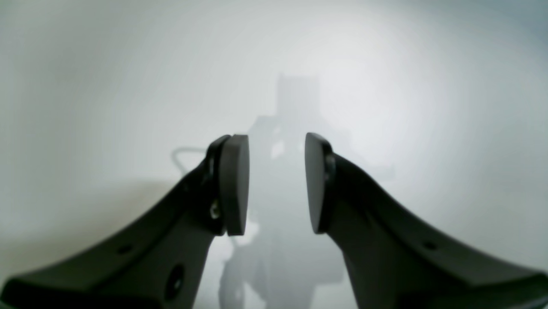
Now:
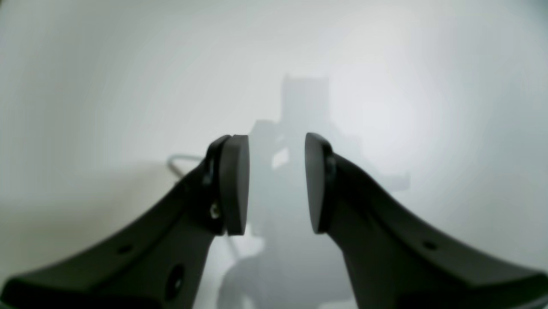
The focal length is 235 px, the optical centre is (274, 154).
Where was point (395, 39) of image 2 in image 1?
[332, 87]
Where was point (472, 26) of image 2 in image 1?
[402, 63]
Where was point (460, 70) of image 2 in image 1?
[397, 104]
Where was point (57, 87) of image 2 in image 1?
[22, 189]
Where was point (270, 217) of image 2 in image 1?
[241, 273]
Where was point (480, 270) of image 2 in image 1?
on the gripper
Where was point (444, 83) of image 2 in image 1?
[384, 119]
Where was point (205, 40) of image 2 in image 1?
[156, 120]
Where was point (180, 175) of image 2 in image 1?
hidden
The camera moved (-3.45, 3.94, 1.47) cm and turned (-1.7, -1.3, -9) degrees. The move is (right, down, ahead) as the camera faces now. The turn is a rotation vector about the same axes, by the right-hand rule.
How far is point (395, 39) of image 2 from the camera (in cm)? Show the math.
Same point in image 1: (332, 87)
Lens distortion: small
Corrected for the turn = (332, 87) rotated by (1.7, 1.3, 9) degrees = (349, 89)
Shift in y = 89 - 39 = 50 px
Pixels from centre = 89 - 154 = -65 px
Depth = (focal length × move down - pixels from centre × move ahead) / shift = (235 × 3.94 - (-65) × 1.47) / 50 = (925.9 - (-95.55)) / 50 = 1021.45 / 50 = 20.4 cm
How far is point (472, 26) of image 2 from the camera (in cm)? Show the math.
Same point in image 1: (402, 63)
Lens distortion: small
Corrected for the turn = (402, 63) rotated by (1.7, 1.3, 9) degrees = (424, 76)
Shift in y = 76 - 26 = 50 px
Pixels from centre = 76 - 154 = -78 px
Depth = (focal length × move down - pixels from centre × move ahead) / shift = (235 × 3.94 - (-78) × 1.47) / 50 = (925.9 - (-114.66)) / 50 = 1040.56 / 50 = 20.8 cm
